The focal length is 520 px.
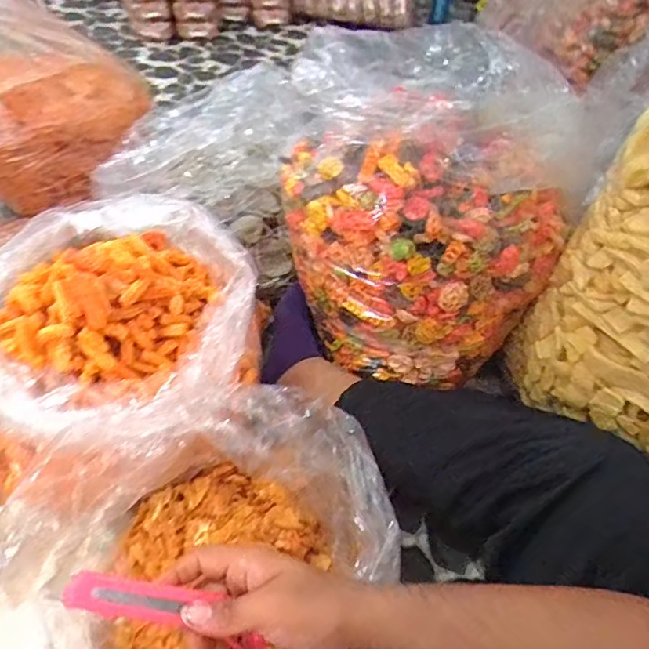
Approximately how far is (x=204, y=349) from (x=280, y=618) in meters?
0.311

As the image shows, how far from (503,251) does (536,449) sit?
229mm

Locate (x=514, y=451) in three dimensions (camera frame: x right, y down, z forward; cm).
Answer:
(20.8, 14.0, 57.0)

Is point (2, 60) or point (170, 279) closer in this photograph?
point (170, 279)

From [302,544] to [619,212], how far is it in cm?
48.1

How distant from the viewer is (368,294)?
0.685m

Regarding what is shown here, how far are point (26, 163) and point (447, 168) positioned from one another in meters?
0.735

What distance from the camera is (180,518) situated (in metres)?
0.592

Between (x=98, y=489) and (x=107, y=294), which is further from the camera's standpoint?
(x=107, y=294)

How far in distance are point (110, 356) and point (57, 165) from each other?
0.527 meters

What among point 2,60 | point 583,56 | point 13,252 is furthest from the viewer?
point 583,56

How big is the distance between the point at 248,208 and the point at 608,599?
72.1 centimetres

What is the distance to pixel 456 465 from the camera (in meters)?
0.628

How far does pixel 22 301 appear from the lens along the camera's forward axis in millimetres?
596

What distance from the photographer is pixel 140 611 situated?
355 mm

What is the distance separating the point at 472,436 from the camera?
617 mm

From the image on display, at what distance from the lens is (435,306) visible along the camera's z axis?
67.2 cm

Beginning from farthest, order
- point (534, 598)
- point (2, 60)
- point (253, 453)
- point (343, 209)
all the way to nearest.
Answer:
point (2, 60) > point (343, 209) > point (253, 453) > point (534, 598)

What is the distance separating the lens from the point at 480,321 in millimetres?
714

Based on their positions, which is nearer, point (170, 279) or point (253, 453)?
point (253, 453)

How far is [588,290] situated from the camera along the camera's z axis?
579mm

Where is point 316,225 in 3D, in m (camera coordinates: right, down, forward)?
(-0.011, -0.127, 0.664)

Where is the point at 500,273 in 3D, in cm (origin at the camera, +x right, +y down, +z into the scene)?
(22.1, -6.3, 65.2)
